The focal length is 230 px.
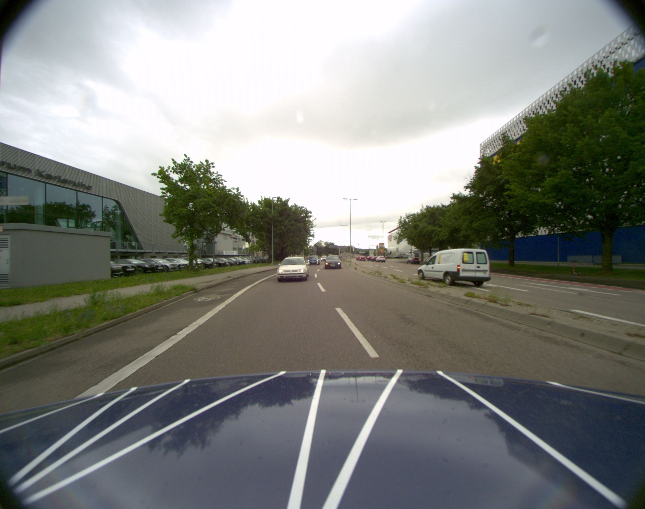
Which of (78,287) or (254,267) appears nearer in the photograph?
(78,287)

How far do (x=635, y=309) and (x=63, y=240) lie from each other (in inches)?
889

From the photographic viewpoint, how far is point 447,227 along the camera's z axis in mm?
38874

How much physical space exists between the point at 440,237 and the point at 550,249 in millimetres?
17288

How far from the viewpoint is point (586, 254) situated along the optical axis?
32.7 meters

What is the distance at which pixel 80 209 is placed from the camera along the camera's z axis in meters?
41.4

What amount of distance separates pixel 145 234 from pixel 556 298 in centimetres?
4476

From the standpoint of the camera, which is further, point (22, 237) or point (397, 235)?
point (397, 235)

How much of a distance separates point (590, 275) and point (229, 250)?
64084 mm

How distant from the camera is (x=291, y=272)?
1279cm

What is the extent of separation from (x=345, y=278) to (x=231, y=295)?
24.2 feet

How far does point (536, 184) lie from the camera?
20.6m

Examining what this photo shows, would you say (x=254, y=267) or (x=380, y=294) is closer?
(x=380, y=294)

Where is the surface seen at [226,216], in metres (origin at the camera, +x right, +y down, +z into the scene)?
(-8.29, -3.46, 19.21)

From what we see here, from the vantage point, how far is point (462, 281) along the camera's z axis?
31.9 feet

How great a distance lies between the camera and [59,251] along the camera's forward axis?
10761mm

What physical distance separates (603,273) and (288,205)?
34.1 meters

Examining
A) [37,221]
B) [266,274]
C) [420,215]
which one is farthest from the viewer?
[420,215]

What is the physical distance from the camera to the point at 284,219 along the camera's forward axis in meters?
34.4

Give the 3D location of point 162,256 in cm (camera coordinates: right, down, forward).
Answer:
(-2723, -14, 3823)

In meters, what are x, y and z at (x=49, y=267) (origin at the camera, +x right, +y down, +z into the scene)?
(-12.56, 0.50, 10.39)

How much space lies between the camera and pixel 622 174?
16.9 m

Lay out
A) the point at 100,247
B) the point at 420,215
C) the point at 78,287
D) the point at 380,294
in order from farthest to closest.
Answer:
1. the point at 420,215
2. the point at 100,247
3. the point at 78,287
4. the point at 380,294
